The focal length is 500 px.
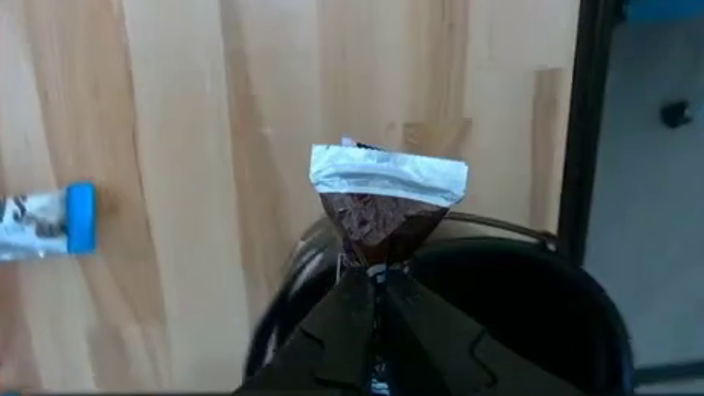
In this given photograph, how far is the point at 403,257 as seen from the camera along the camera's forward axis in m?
0.106

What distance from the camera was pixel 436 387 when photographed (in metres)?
0.066

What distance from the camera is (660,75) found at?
1.195 meters

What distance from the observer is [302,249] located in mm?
271

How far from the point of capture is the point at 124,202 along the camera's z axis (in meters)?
0.245

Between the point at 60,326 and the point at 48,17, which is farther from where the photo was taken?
the point at 60,326

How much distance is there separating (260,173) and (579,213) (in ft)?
0.623

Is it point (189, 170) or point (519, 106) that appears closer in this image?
point (189, 170)

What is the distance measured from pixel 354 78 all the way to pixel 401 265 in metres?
0.163

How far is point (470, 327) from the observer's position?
0.077 metres

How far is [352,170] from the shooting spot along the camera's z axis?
4.02 inches

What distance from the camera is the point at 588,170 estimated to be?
11.60 inches

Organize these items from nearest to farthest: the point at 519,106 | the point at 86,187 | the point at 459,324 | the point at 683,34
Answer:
1. the point at 459,324
2. the point at 86,187
3. the point at 519,106
4. the point at 683,34

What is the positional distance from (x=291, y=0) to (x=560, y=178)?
18.0cm

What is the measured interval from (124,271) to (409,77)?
18.0 cm

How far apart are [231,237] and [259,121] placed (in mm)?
64

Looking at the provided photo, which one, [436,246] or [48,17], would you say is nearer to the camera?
[436,246]

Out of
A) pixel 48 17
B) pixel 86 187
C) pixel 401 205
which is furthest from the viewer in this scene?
pixel 86 187

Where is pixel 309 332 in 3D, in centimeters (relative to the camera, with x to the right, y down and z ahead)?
(-0.6, 2.0, 7.4)

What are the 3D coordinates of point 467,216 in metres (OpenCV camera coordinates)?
(0.060, 0.010, 0.261)

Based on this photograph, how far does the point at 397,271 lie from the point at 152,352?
218 mm

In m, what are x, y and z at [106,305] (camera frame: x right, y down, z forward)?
(-0.131, 0.057, 0.258)

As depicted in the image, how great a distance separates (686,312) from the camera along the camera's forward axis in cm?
145.0
